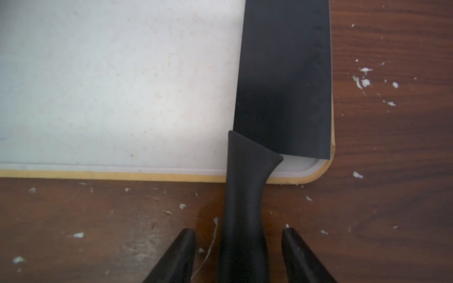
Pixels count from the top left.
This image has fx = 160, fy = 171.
Lining my fingers up with the blade at [283, 95] takes a sideways move of 37 mm to the right.
Distance from the claw tips to the cutting board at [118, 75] is estimated at 127 mm.
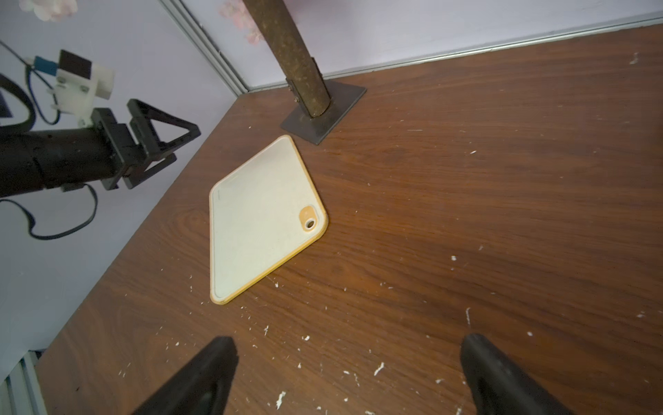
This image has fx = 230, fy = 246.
Lining my fingers up with the cutting board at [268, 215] takes a sideways move of 118 mm to the left.
